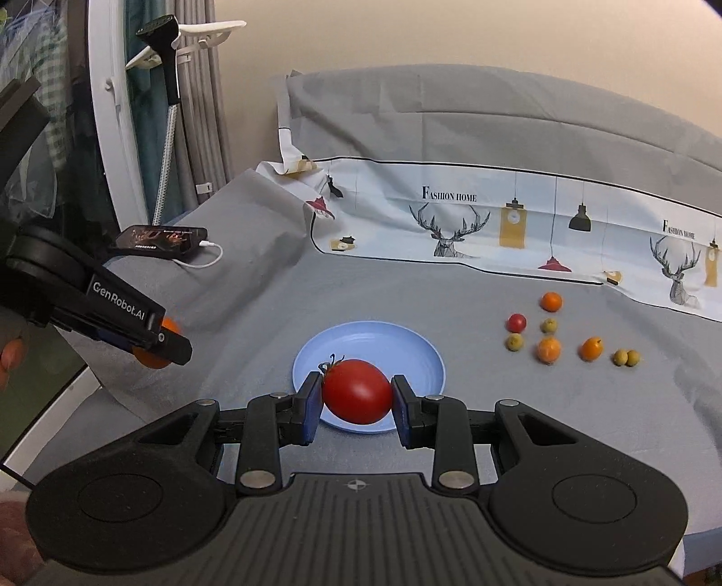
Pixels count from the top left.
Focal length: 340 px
### The spot at (351, 36) from the spot at (189, 215), distance in metres?
0.699

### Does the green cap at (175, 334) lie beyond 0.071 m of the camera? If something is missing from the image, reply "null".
null

### Estimate the camera's range to the red tomato at (357, 390). (in metres)
If something is missing from the image, reply "null".
0.124

### Are the camera and the spot at (150, 97) separated by more than 1.8 m?
no

